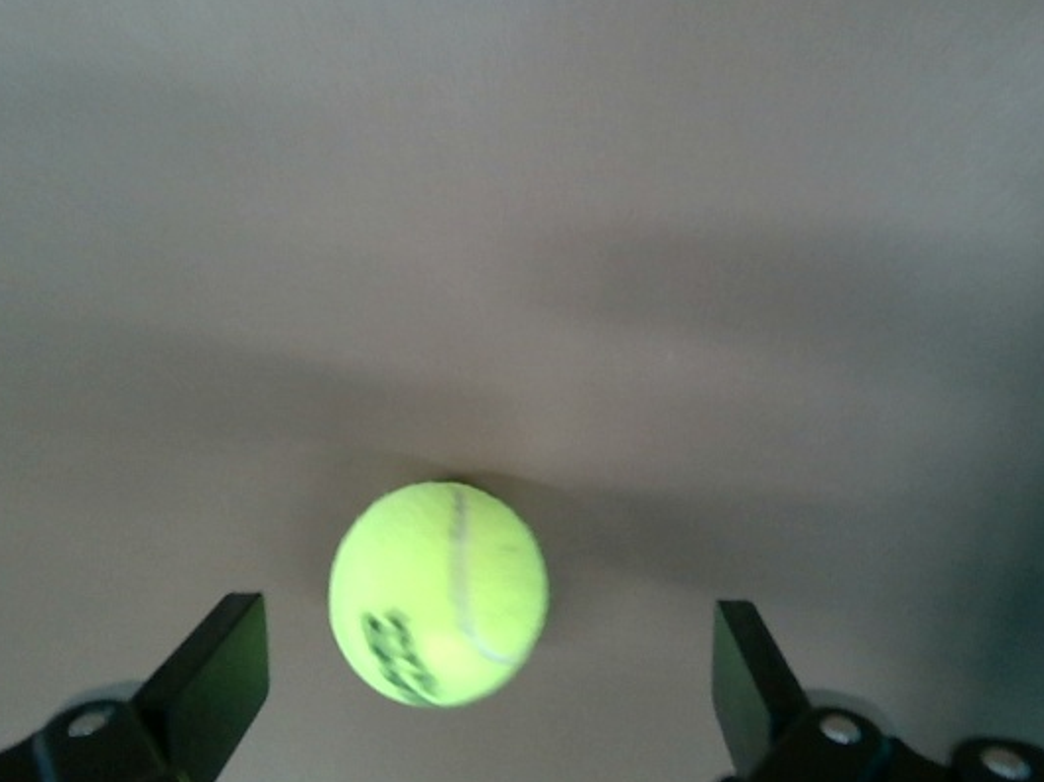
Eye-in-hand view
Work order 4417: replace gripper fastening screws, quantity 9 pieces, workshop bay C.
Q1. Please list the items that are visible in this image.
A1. A tennis ball and two gripper fingers

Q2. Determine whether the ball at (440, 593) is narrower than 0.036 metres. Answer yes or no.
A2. no

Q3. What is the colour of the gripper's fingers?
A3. Black

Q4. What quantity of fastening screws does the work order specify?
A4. 9 pieces

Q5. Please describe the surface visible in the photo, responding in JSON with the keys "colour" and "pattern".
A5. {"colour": "grey", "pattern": "plain"}

